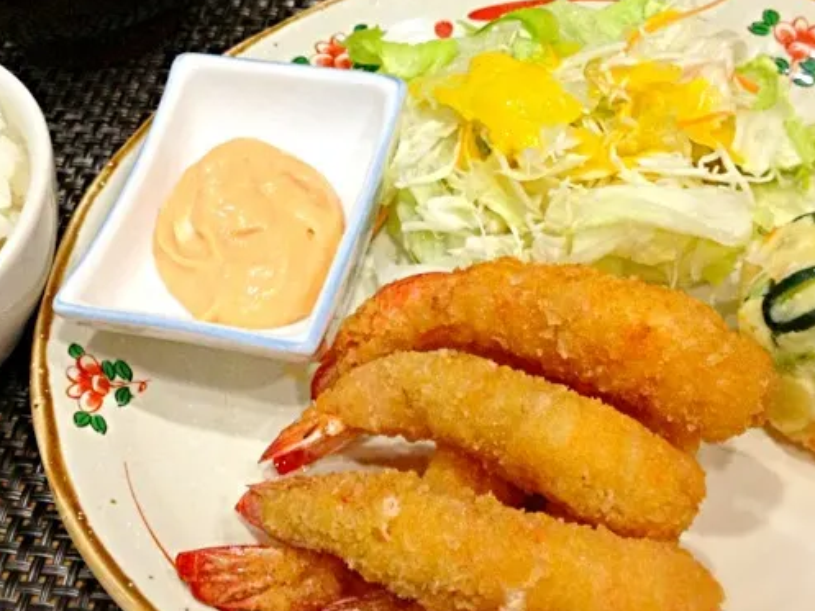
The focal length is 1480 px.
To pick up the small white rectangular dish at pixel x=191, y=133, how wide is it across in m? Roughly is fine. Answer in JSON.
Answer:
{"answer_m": 0.07}
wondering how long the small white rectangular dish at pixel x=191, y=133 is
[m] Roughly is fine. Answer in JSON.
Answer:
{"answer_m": 0.10}
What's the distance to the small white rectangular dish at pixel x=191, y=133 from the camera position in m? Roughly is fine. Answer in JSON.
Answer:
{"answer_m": 0.40}
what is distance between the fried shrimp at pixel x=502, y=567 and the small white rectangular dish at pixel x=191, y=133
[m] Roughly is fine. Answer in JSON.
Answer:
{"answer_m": 0.16}
